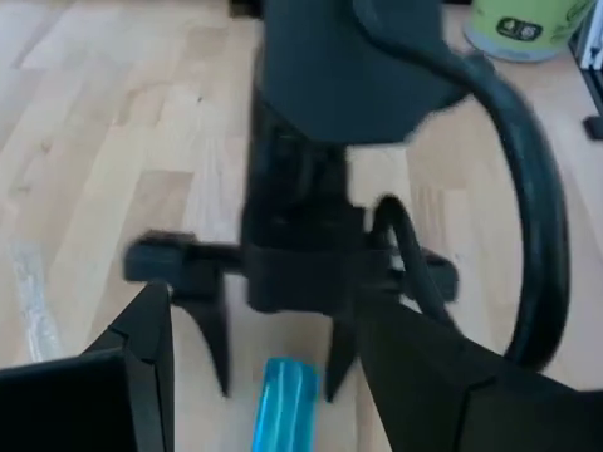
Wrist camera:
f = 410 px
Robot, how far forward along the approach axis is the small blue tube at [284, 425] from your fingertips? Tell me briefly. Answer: Close to 0.088 m.
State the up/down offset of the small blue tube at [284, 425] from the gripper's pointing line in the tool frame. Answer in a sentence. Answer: You need 0.134 m down.
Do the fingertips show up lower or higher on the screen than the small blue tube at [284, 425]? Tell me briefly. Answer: In the picture, the fingertips appear higher than the small blue tube at [284, 425].
